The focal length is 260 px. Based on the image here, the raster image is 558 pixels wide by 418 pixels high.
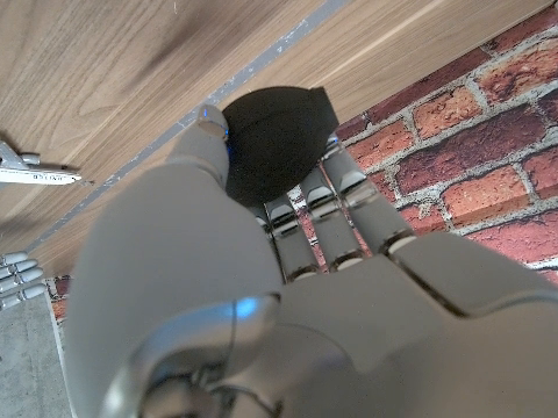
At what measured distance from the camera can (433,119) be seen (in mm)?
426

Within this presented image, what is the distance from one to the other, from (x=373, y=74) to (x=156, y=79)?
0.305 metres

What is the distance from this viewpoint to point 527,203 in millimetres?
343

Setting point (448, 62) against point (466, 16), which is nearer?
point (466, 16)

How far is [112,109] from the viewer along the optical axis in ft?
0.898

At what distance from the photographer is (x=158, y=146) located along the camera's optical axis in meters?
0.365

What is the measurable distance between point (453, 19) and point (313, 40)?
0.660 ft

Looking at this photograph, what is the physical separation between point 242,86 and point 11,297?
466 millimetres

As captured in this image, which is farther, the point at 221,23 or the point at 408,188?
the point at 408,188

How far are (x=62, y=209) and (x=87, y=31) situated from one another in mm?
346

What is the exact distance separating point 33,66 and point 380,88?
443 mm

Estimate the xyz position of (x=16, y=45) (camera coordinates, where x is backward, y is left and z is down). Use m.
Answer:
(-0.187, 0.194, -0.111)

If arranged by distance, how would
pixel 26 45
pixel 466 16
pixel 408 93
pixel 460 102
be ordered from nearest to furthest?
pixel 26 45 → pixel 466 16 → pixel 460 102 → pixel 408 93

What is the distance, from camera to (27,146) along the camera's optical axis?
0.277 m

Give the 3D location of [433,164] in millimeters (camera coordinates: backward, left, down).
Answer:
(-407, -234, -62)

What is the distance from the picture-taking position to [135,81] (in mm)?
253

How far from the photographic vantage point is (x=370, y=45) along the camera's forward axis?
333 mm

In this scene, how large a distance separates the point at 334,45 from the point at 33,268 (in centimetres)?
55.6

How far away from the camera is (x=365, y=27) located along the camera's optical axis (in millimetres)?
302

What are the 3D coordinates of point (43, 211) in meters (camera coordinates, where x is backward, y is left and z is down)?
(-0.413, 0.391, 0.005)

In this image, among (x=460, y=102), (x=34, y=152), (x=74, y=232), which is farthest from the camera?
(x=74, y=232)

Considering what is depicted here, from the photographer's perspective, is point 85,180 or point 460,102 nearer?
point 85,180

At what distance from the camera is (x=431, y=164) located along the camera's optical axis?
40.8 centimetres
